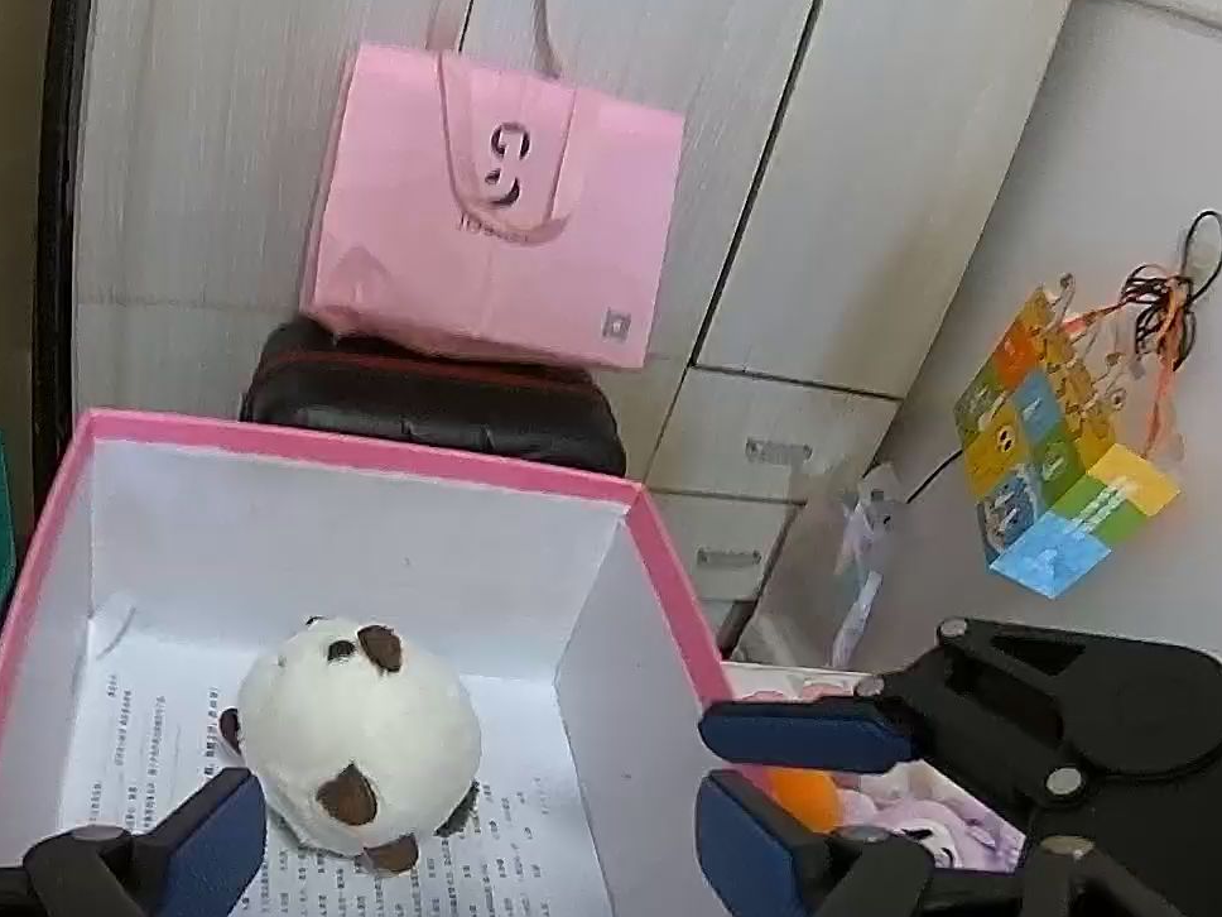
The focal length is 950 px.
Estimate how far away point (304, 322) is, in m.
0.904
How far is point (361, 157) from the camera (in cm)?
76.4
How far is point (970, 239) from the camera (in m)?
1.022
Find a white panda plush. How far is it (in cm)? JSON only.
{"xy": [357, 730], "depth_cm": 26.9}
